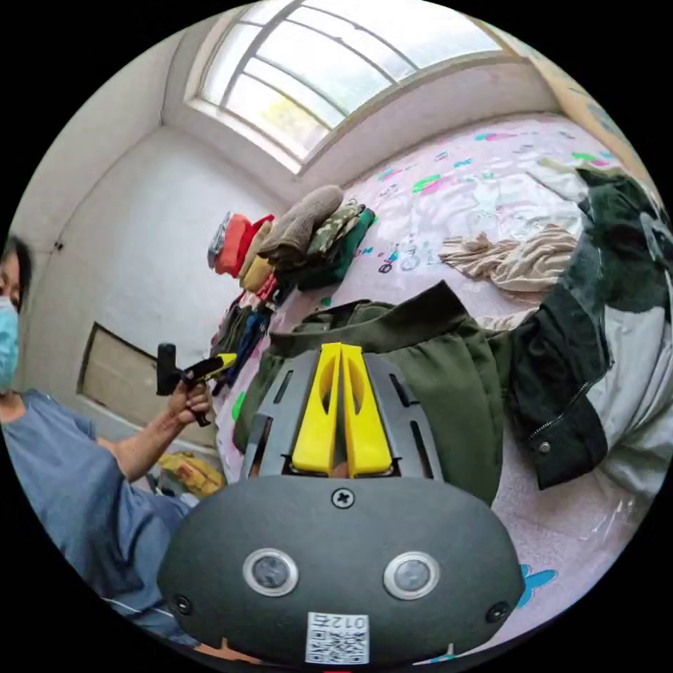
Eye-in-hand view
Query: how far is the spot at column 438, row 216 from the spot at column 265, row 224 in real life
Result: 0.846 m
Query: I'd like the distance from the camera to the spot at column 265, row 224.
Result: 0.930 m
Query: Estimate depth: the spot at column 371, row 238.
Result: 0.717 m
Query: Distance of the spot at column 438, row 216 from the lens?
Result: 0.503 m
